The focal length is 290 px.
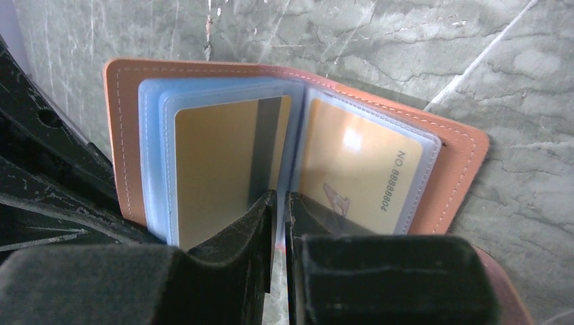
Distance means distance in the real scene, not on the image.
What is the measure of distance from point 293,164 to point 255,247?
0.068 metres

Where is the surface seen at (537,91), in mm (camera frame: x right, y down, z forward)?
(70, -20, 83)

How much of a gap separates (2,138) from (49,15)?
1.111ft

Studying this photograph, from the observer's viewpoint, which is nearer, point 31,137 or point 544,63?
point 544,63

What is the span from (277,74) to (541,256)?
0.392ft

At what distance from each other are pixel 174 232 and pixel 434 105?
0.363 feet

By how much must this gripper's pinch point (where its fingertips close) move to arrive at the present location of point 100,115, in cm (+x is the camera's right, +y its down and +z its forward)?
(-21.1, -7.0, 18.0)

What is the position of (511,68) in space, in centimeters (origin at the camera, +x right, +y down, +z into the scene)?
(6.5, -2.7, 8.6)

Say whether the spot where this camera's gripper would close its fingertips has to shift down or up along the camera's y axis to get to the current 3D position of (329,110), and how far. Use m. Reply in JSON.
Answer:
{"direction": "up", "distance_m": 0.040}

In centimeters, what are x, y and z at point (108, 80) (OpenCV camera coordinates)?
(-6.2, -2.7, 9.8)

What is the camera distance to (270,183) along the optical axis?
5.79 inches

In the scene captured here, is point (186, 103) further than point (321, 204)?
No

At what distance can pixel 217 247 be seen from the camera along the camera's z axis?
3.07 inches

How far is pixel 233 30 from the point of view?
0.157m

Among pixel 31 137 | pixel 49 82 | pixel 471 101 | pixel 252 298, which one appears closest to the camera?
pixel 252 298

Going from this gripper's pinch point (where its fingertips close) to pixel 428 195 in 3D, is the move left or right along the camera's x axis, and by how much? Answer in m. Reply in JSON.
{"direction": "right", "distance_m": 0.056}

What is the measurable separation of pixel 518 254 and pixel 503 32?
0.071 m

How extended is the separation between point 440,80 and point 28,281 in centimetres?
11.1

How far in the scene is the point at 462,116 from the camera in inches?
3.83

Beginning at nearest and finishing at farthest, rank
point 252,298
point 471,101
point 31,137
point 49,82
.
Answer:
1. point 252,298
2. point 471,101
3. point 31,137
4. point 49,82

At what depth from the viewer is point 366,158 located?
0.384ft

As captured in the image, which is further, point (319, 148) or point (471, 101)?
point (319, 148)

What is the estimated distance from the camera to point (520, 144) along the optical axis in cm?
8.9

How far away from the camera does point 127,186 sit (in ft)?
0.392

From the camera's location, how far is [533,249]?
94 mm

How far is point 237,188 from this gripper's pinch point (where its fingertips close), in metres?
0.026

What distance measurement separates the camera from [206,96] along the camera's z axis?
10.1 cm
